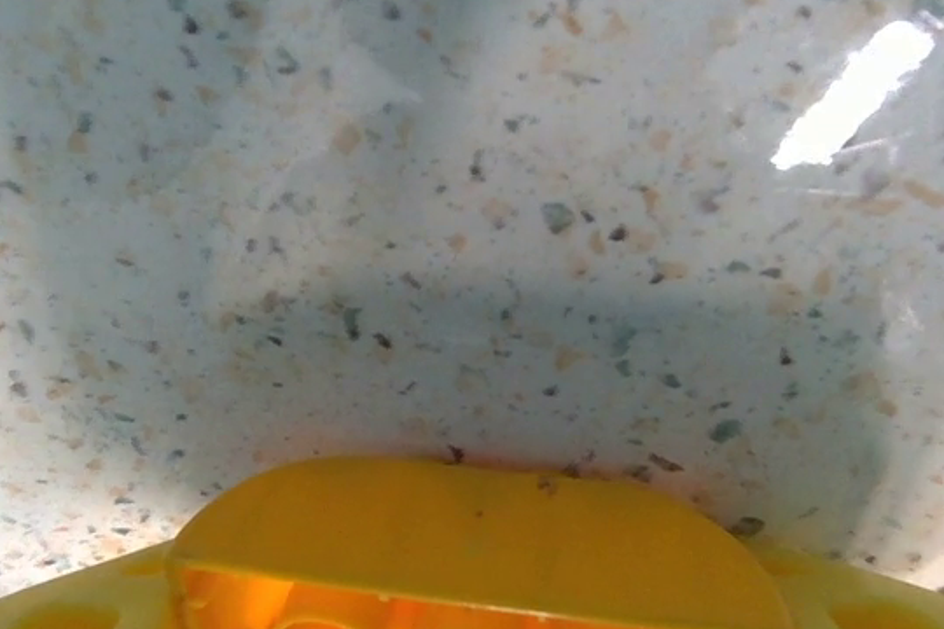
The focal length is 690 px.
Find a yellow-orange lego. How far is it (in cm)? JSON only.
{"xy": [333, 607], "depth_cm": 7.7}
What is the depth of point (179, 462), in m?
0.10
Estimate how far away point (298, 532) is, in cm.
7.4
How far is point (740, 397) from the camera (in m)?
0.08
